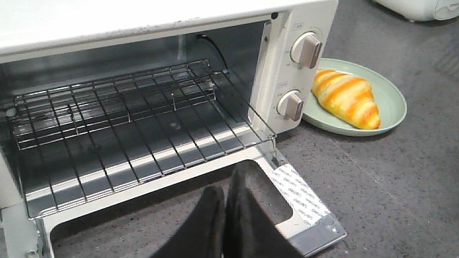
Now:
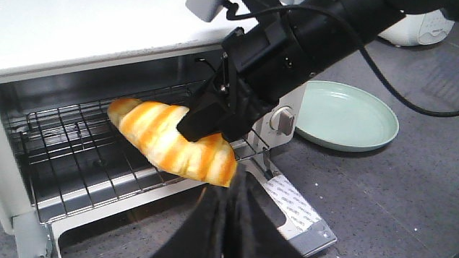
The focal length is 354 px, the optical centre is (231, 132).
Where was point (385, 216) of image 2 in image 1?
[396, 207]
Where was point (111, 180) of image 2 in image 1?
[105, 169]
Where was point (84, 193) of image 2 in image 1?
[76, 183]
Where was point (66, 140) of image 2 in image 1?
[57, 125]
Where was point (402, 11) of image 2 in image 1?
moved
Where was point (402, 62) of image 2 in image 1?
[415, 39]
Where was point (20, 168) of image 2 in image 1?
[6, 156]
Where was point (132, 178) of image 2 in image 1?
[128, 167]
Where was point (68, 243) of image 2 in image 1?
[61, 236]
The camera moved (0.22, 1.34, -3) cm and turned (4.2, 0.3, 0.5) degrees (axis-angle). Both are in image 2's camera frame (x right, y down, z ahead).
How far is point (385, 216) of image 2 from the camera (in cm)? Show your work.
Match in image 1: (396, 207)
Lens distortion: small
Corrected for the turn = (396, 207) rotated by (-4.2, -0.3, -0.5) degrees = (398, 233)
Parallax in y = 233 - 216 = 17 px
Pixels from centre = 233 - 132 = 101 px
Depth = (focal length * move down - pixels from centre * move ahead) / parallax = (354 * 1.34 - 101 * (-3)) / 17 = (474.36 - (-303)) / 17 = 777.36 / 17 = 45.7 cm
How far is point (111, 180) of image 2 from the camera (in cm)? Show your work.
Match in image 1: (105, 169)
Lens distortion: small
Corrected for the turn = (105, 169) rotated by (-4.2, -0.3, -0.5) degrees = (102, 197)
Parallax in y = 197 - 180 = 17 px
Pixels from centre = 197 - 132 = 65 px
Depth = (focal length * move down - pixels from centre * move ahead) / parallax = (354 * 1.34 - 65 * (-3)) / 17 = (474.36 - (-195)) / 17 = 669.36 / 17 = 39.4 cm
